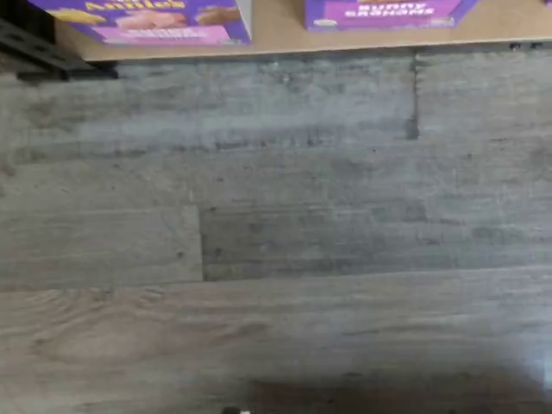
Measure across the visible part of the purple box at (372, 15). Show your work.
Real span ≈ 13.5 cm
Edges: (305, 15), (465, 15)
Span in the image = 465 - 305 = 160 px
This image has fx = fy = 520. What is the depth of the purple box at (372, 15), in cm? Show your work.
Depth = focal length * real span / span in the image = 520 * 13.5 / 160 = 43.9 cm
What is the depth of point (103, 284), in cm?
58.4
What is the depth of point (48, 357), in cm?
59.2
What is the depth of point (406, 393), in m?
0.574
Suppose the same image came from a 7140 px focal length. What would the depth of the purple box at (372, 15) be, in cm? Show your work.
Depth = focal length * real span / span in the image = 7140 * 13.5 / 160 = 602.4 cm
